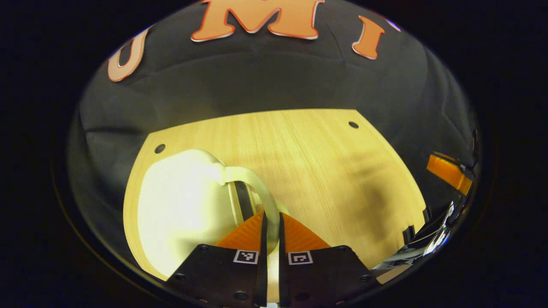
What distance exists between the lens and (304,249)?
0.070 m

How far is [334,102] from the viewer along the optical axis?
541 mm

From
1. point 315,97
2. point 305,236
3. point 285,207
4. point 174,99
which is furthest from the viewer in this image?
point 315,97

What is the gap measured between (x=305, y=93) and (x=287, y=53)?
20.7 cm

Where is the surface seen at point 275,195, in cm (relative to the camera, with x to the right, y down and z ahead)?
(0.4, 9.1, 26.1)

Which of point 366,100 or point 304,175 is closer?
point 304,175

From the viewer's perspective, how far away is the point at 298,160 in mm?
324

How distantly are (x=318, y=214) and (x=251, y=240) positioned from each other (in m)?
0.180

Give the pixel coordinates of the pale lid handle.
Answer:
[257, 188]

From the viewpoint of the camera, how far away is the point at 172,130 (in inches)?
18.28

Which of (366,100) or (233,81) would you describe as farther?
(366,100)

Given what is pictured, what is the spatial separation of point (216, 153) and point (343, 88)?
0.595 m

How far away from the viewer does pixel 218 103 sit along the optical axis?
439mm

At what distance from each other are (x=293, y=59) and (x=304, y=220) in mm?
512

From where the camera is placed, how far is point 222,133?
42.4 cm

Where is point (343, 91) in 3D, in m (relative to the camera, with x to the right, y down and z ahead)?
(0.317, -0.329, 0.495)

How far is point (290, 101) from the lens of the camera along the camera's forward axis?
507 millimetres

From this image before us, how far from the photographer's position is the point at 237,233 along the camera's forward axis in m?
0.092
